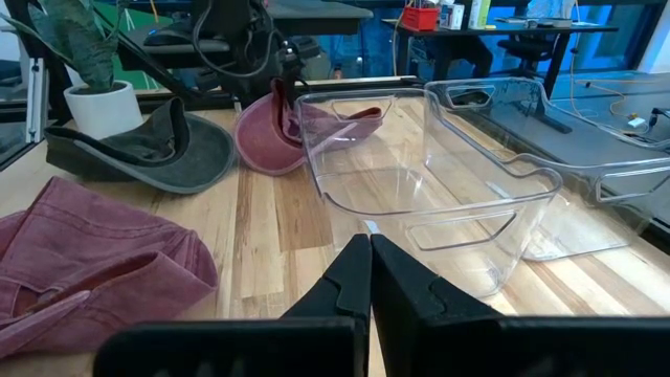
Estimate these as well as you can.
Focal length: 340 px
Input: Where is the dark hat at (173, 153) left-right relative to the gripper fingers, and how far?
[A] left by 24.3 cm [B] right by 24.3 cm
Output: A
Input: Where is the pink cloth at (106, 268) left-right relative to the gripper fingers, and how far?
[A] left by 17.5 cm [B] right by 17.5 cm
Output: A
Input: Robot, how far forward along the gripper's pointing direction is the dark hat at (173, 153) from your fingertips?
[A] 21.3 cm [B] 36.0 cm
Output: B
Input: The pink cloth at (106, 268) — how far ahead of the fingertips along the approach axis?
[A] 10.5 cm [B] 21.3 cm [C] 15.0 cm
Output: A
